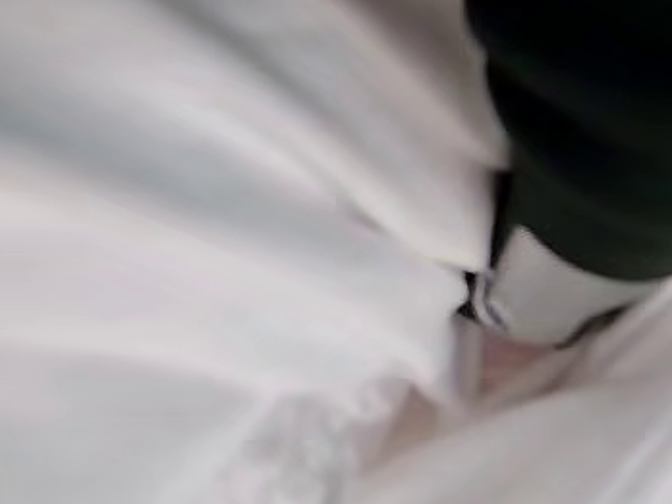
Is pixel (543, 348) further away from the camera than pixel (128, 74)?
Yep.
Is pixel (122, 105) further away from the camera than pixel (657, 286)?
Nope.
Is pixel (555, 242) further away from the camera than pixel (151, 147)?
Yep.
